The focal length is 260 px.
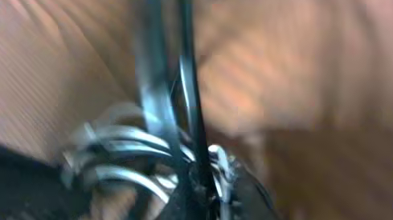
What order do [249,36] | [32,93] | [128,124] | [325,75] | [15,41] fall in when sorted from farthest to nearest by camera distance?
[15,41], [32,93], [128,124], [249,36], [325,75]

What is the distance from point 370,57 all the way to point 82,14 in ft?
0.66

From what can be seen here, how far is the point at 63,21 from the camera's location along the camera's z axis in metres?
0.22

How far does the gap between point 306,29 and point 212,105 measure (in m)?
0.06

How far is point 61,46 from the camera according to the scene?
0.690ft

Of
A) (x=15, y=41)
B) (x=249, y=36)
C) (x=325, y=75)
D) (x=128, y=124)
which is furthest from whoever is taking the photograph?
(x=15, y=41)

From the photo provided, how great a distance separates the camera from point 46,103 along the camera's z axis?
0.667ft

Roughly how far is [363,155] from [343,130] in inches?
0.51

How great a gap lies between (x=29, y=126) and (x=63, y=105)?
0.121 ft

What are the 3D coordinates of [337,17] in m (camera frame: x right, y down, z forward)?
(0.072, -0.047, 0.126)

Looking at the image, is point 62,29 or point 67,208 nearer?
point 67,208

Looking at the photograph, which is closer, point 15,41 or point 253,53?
point 253,53

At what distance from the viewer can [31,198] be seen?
4.77 inches

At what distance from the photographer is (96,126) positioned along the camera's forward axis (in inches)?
6.99

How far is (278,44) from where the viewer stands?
0.14 meters

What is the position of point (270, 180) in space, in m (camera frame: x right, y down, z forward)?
(0.036, 0.034, 0.125)

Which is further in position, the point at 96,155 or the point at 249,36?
the point at 96,155

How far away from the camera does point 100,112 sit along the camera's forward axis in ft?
0.59

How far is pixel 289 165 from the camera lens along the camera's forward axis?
12.3 centimetres

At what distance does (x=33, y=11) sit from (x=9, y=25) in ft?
0.11

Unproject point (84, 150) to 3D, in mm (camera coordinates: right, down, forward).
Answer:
(-73, 27, 176)

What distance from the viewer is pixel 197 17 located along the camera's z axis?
161mm

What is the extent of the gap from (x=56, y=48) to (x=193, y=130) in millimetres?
144
